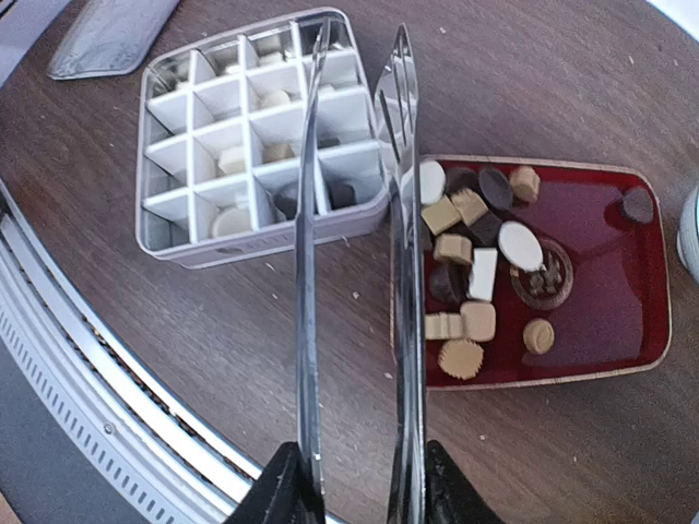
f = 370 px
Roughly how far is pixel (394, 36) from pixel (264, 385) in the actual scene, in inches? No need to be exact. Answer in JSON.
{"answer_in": 13}
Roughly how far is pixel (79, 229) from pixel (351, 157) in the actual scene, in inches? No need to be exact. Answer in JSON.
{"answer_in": 11}
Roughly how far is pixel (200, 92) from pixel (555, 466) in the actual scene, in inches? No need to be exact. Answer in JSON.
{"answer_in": 16}
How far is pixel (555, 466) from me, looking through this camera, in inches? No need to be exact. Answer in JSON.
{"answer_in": 9}
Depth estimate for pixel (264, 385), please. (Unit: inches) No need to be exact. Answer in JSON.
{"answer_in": 10}
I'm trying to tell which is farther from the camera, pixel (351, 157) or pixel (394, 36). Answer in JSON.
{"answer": "pixel (394, 36)"}
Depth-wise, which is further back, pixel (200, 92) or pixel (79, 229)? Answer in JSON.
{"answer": "pixel (79, 229)"}
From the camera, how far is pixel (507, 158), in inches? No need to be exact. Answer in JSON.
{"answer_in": 11}
